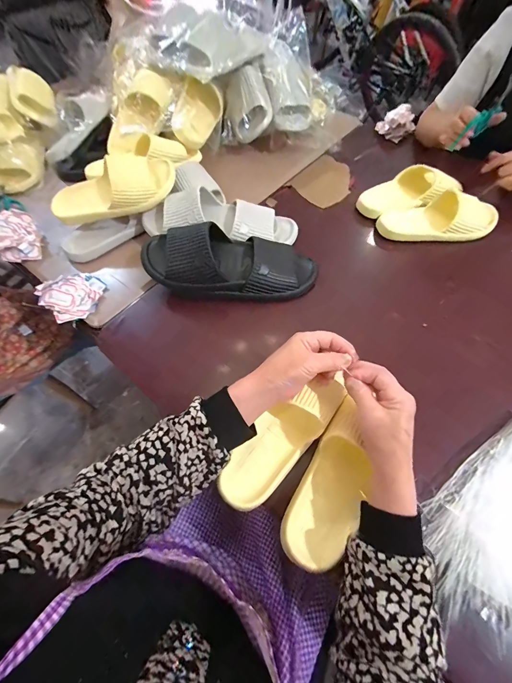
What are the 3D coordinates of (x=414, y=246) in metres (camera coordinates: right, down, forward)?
(0.341, -0.203, 0.655)

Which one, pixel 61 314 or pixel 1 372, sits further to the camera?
pixel 1 372

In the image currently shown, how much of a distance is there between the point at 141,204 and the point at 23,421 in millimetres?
1137

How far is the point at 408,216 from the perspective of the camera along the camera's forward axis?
671mm

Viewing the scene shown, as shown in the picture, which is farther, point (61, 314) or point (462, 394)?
point (61, 314)

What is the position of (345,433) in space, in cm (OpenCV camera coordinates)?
(11.7, 12.0, 39.8)

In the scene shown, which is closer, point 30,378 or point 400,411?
point 400,411

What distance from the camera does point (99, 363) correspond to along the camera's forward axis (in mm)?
1388

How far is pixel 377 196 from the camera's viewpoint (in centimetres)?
70.3

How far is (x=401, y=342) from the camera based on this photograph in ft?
1.85

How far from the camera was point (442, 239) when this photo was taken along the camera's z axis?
2.089 feet

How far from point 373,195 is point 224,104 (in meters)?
0.45

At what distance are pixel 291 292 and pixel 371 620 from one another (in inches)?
18.21

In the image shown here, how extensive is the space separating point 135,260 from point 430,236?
62.4 cm

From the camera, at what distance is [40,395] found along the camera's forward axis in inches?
48.87

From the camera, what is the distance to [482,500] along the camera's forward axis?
39.4cm

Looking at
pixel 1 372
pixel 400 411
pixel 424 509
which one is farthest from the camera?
pixel 1 372

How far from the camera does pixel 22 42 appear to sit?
1.18 meters

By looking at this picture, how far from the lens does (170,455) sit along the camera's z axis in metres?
0.35

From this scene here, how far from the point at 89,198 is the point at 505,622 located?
0.90 meters

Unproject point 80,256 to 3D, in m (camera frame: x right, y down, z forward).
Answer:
(-0.363, -0.175, 0.632)

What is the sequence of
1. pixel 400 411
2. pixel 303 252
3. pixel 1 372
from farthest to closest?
pixel 1 372 → pixel 303 252 → pixel 400 411

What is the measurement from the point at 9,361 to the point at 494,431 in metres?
1.06
